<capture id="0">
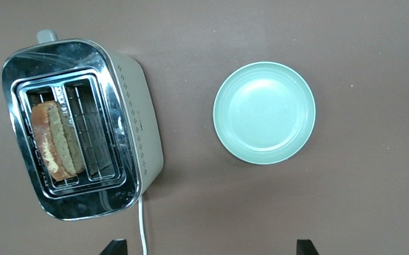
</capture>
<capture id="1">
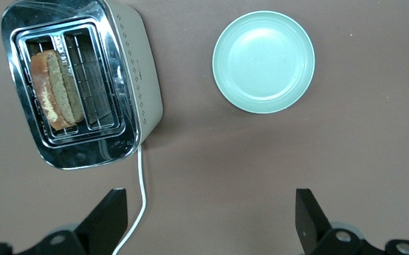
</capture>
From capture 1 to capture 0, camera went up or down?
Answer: Up
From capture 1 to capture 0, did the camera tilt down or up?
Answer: Up
